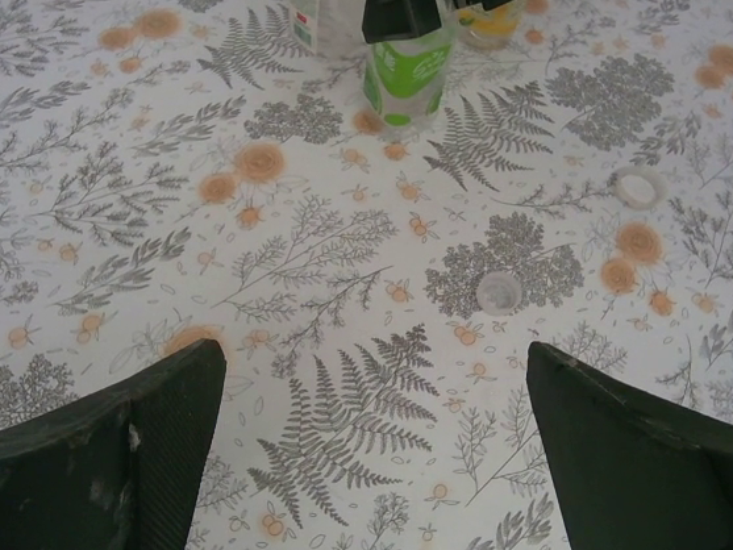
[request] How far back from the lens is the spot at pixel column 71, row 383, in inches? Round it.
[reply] About 13 inches.
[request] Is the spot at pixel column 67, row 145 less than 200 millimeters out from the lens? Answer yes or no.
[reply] No.
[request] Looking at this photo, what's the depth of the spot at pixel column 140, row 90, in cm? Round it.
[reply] About 46 centimeters.
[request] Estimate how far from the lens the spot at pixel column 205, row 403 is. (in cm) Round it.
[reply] About 13 centimeters.
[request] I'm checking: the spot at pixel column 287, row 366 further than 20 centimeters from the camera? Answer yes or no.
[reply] Yes.
